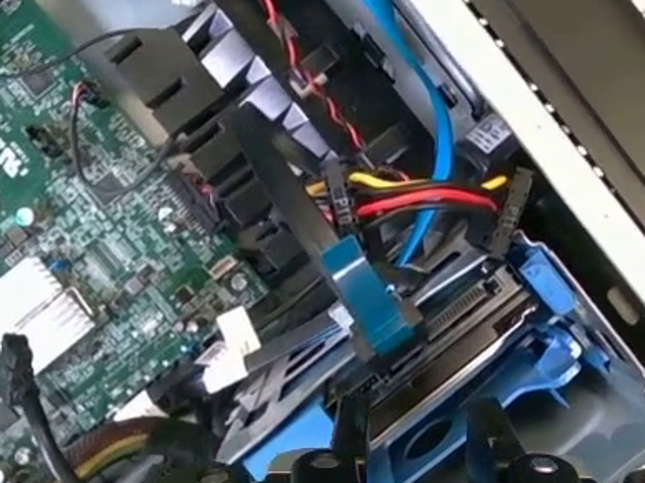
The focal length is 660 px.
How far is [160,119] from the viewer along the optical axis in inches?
9.45

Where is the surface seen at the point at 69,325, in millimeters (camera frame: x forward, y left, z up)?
(314, 117, -39)

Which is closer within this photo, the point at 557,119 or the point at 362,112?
the point at 557,119

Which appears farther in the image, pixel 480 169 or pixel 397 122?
pixel 397 122

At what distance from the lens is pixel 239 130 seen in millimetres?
166

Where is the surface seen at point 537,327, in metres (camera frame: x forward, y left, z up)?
(0.209, -0.070, -0.028)

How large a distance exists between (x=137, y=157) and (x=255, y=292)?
0.085 metres

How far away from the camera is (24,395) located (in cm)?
25.0

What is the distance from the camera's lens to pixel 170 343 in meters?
0.321

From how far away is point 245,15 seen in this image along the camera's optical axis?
228 millimetres

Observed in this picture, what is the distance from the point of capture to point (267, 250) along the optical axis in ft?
0.791

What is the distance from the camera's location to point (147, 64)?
23.8 cm

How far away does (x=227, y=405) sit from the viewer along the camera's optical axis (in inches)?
10.72

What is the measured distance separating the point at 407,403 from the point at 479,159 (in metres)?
0.075

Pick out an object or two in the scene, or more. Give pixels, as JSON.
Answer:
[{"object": "disk", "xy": [505, 368]}]

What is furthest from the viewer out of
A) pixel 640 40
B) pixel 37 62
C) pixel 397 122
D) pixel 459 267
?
pixel 37 62

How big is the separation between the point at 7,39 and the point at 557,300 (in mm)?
277

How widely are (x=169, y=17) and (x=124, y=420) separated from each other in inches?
7.34
